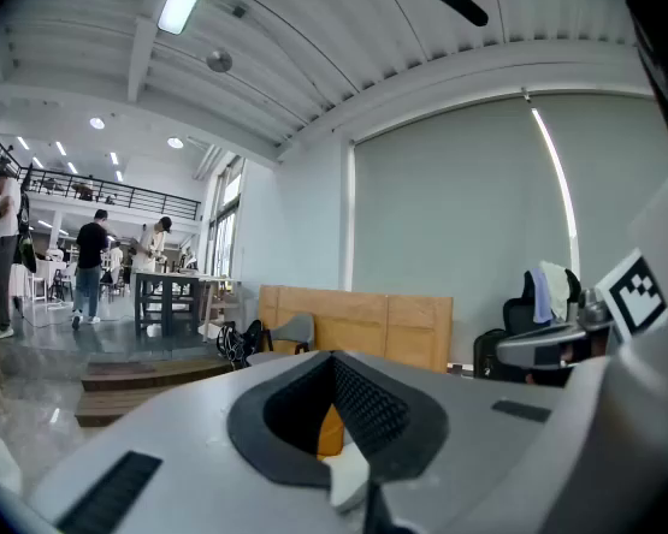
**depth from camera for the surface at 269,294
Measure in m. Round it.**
About 2.0 m.

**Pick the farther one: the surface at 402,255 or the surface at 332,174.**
The surface at 332,174.

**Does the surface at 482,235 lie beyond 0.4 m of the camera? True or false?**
True.

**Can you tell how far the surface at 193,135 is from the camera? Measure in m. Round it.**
About 1.4 m.

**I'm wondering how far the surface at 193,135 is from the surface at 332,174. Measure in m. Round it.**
About 1.7 m.

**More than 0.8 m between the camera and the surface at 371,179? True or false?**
True.

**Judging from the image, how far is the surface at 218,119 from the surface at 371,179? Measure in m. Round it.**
About 1.9 m.

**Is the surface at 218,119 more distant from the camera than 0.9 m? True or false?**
True.

